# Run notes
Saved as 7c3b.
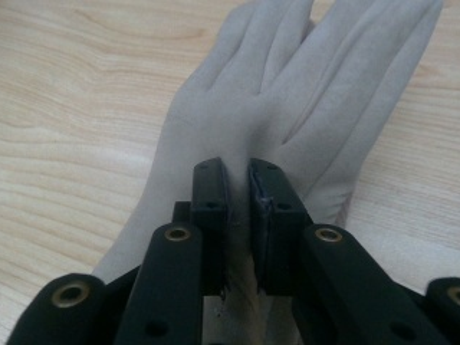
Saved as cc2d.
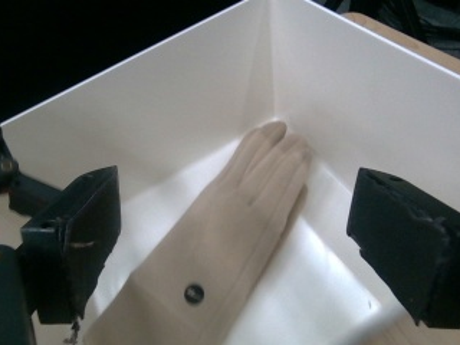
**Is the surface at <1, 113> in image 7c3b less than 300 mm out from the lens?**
yes

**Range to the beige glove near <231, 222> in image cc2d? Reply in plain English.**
Looking through the camera, the beige glove near <231, 222> in image cc2d is about 248 mm away.

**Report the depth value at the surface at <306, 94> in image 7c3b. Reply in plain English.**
Relative to the camera, the surface at <306, 94> in image 7c3b sits at a depth of 112 mm.

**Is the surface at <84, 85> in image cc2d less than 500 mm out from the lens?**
yes

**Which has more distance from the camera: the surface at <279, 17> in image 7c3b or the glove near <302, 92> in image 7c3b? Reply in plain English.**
As for the glove near <302, 92> in image 7c3b and the surface at <279, 17> in image 7c3b, the farther away is the surface at <279, 17> in image 7c3b.

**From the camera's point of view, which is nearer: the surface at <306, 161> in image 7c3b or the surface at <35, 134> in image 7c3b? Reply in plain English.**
In the depth comparison of the surface at <306, 161> in image 7c3b and the surface at <35, 134> in image 7c3b, the closer one is the surface at <306, 161> in image 7c3b.

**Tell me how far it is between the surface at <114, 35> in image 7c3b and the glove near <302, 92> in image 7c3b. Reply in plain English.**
The segment joining the surface at <114, 35> in image 7c3b and the glove near <302, 92> in image 7c3b has a length of 144 mm.

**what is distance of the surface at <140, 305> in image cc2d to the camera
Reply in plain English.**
From the lens, the surface at <140, 305> in image cc2d is about 235 mm away.

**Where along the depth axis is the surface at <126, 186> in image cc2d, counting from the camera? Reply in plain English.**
The distance between the lens and the surface at <126, 186> in image cc2d is 297 mm.

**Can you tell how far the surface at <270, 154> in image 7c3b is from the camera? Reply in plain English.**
From the lens, the surface at <270, 154> in image 7c3b is about 108 mm away.

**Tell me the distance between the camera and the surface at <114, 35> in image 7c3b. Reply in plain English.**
The range from the camera to the surface at <114, 35> in image 7c3b is 196 mm.

